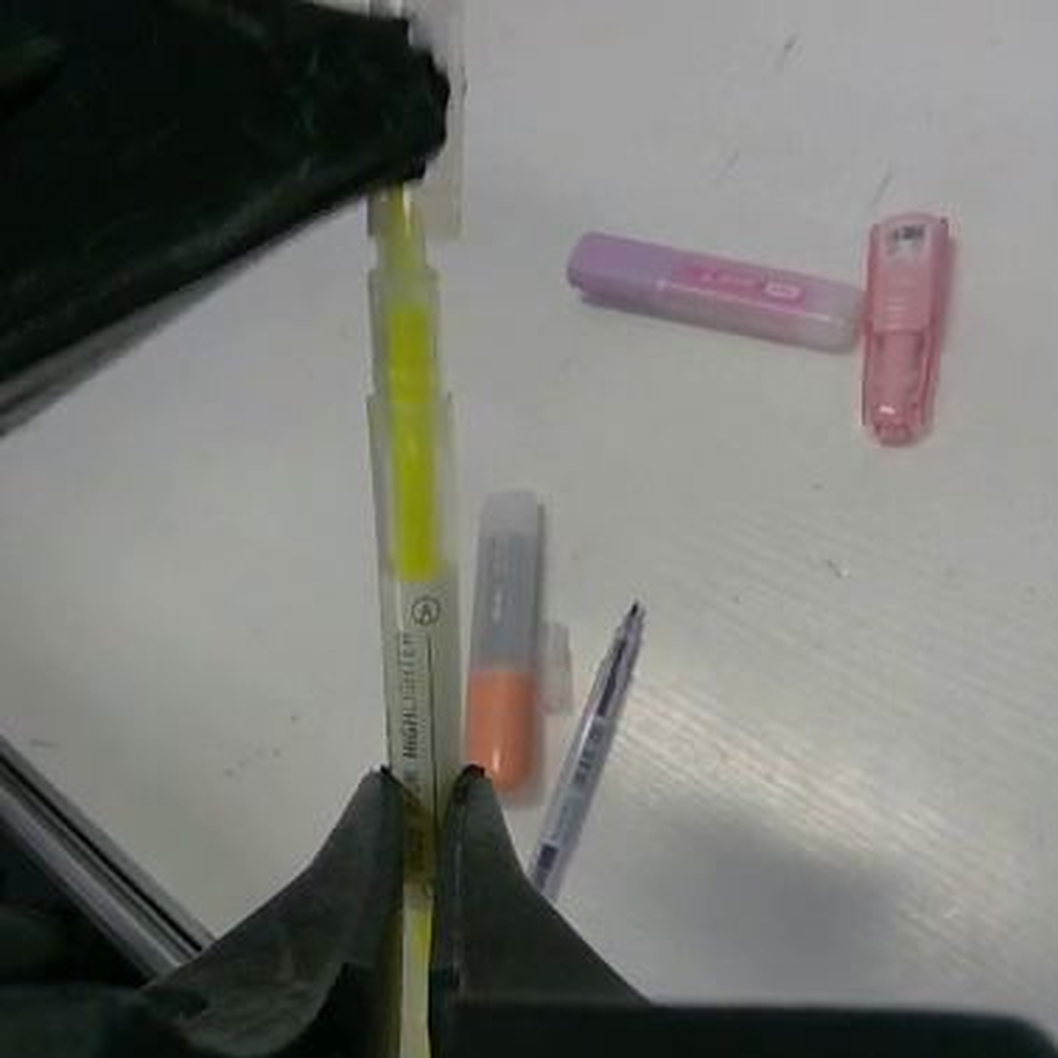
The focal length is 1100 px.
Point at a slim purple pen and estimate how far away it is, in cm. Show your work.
Location: (737, 295)
Edge pixels: (569, 260), (859, 322)
Apparent size = sqrt((859 - 569)**2 + (322 - 260)**2) = 297 px
Actual size ~ 11.8 cm
Distance = focal length * actual size / apparent size = 1100 * 11.8 / 297 = 43.7 cm
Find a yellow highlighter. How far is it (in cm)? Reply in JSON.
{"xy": [407, 407], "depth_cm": 12.8}
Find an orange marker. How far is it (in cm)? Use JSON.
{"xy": [508, 589], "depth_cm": 41.4}
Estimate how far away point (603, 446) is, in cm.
42.7
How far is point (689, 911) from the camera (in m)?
0.359
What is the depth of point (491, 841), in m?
0.117
